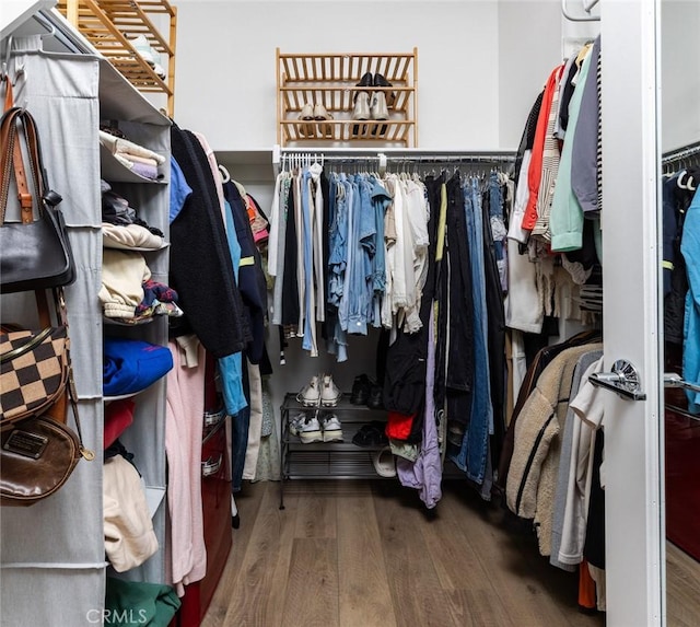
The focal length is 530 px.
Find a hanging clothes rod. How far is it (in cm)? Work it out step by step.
Position in the image: (403, 157)
Edge pixels: (280, 157), (514, 157)
Span in pixels = 514 − 280 = 234 px
Actual span ≈ 101.1 cm
Depth = focal length × actual span ÷ span in pixels = 530 × 101.1 ÷ 234 = 229.0 cm
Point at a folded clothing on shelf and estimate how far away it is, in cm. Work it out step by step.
Position in the image: (126, 517)
Edge pixels: (118, 455), (132, 567)
Span in pixels = √((132 − 118)² + (567 − 455)²) = 113 px
Actual span ≈ 27.6 cm
Depth = focal length × actual span ÷ span in pixels = 530 × 27.6 ÷ 113 = 129.5 cm
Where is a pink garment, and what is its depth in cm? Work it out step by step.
Position in the image: (185, 466)
Edge pixels: (178, 344), (183, 593)
Span in pixels = √((183 − 178)² + (593 − 344)²) = 249 px
Actual span ≈ 73.1 cm
Depth = focal length × actual span ÷ span in pixels = 530 × 73.1 ÷ 249 = 155.6 cm
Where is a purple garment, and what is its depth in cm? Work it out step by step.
Position in the image: (429, 448)
Edge pixels: (427, 507), (431, 308)
Span in pixels = √((431 − 427)² + (507 − 308)²) = 199 px
Actual span ≈ 82.0 cm
Depth = focal length × actual span ÷ span in pixels = 530 × 82.0 ÷ 199 = 218.4 cm
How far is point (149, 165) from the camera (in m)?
1.41
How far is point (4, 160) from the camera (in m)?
1.06
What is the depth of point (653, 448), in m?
1.19
